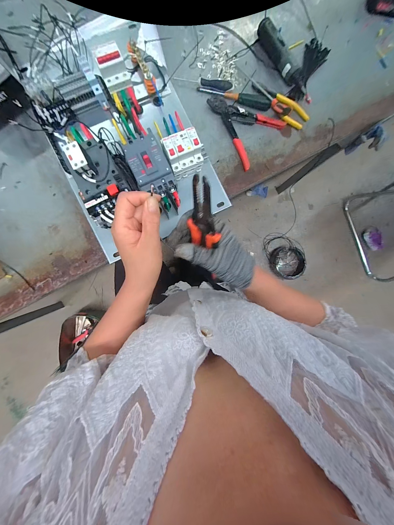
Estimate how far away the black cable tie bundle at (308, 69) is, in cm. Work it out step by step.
Edges: (320, 42), (296, 101)
Real size across the view ≈ 16.6 cm
Apparent size = √((320 − 296)² + (101 − 42)²) = 64 px
Focal length ≈ 180 px
Depth = focal length × real size / apparent size = 180 × 16.6 / 64 = 46.7 cm
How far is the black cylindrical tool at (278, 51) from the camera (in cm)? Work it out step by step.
Edges: (260, 21), (303, 96)
Real size across the view ≈ 21.6 cm
Apparent size = √((303 − 260)² + (96 − 21)²) = 86 px
Depth = focal length × real size / apparent size = 180 × 21.6 / 86 = 45.2 cm
